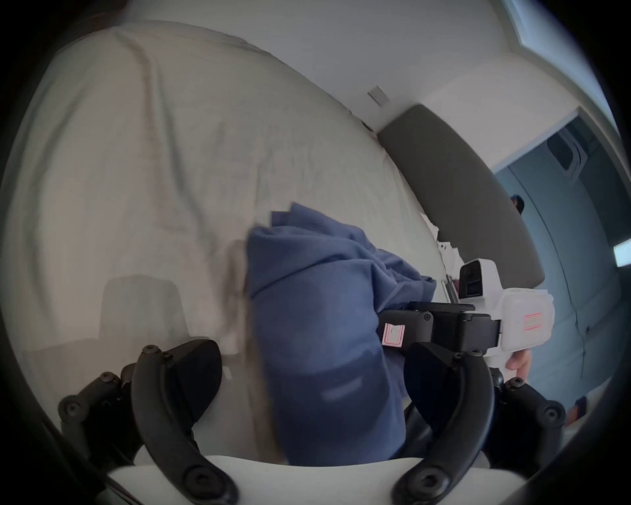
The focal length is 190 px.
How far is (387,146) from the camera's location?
1195 millimetres

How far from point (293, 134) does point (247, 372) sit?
0.32 meters

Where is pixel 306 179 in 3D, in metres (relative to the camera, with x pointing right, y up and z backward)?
(-0.012, 0.094, -0.223)

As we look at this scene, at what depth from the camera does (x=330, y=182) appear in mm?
264

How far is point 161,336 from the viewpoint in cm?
6.7

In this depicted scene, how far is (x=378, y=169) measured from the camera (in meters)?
0.58

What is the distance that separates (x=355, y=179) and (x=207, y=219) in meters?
0.31

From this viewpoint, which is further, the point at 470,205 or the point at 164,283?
the point at 470,205

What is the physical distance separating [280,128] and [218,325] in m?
0.28

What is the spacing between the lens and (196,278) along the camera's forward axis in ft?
0.31

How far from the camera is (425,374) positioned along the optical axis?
6.6 cm

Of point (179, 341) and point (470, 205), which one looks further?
point (470, 205)

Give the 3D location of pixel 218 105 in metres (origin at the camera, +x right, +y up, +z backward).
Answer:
(-0.126, 0.192, -0.169)

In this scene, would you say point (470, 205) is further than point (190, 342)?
Yes

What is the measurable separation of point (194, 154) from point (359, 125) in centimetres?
114.4

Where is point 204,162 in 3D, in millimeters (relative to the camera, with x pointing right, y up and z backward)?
(-93, 77, -127)

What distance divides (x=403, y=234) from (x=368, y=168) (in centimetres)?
22.1

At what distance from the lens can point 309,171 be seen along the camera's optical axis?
0.24m

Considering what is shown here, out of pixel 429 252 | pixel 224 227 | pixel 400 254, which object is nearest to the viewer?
pixel 224 227

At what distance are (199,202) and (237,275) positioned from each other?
0.06 m

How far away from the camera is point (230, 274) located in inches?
4.33

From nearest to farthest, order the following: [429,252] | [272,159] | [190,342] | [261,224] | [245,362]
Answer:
[190,342] < [245,362] < [261,224] < [272,159] < [429,252]

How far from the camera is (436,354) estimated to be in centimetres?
6.6
